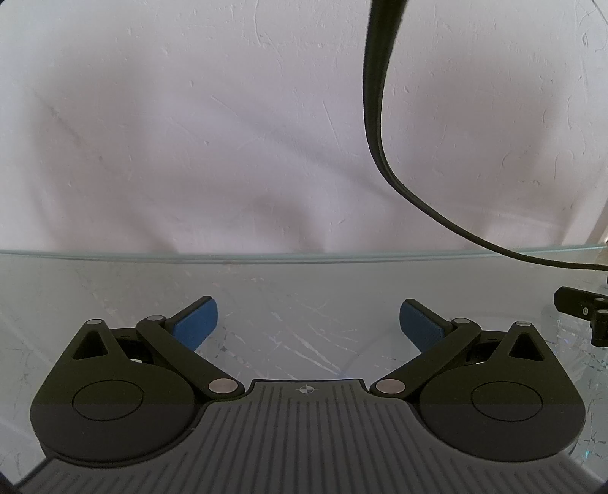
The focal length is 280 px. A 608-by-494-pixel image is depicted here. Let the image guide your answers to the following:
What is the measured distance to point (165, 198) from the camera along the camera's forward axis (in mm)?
204

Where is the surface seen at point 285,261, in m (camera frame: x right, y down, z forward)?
(-0.023, 0.017, 0.251)

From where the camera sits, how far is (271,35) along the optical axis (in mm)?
141

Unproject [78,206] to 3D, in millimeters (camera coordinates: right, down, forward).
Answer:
(-219, -34, 197)

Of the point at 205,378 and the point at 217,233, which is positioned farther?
the point at 217,233

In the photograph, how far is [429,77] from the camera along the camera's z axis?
164 millimetres

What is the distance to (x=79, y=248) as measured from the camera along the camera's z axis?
22.5 cm

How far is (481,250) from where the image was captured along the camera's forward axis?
10.95 inches

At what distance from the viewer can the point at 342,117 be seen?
0.18 metres

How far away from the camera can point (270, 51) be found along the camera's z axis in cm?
14.8

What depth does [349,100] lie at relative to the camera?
0.17 meters

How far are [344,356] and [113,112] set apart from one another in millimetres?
247

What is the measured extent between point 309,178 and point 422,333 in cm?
14.0

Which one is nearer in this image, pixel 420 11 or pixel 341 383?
pixel 341 383

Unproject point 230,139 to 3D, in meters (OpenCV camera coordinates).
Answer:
(-0.056, -0.072, 0.183)

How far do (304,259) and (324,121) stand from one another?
0.405ft

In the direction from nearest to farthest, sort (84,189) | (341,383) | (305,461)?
(305,461)
(341,383)
(84,189)

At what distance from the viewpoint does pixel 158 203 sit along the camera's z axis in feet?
0.68

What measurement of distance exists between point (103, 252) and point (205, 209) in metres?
0.14

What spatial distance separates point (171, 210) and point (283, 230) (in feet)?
0.32

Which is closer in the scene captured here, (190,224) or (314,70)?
(314,70)

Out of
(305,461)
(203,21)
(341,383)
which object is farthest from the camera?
(203,21)

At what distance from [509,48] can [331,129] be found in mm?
173
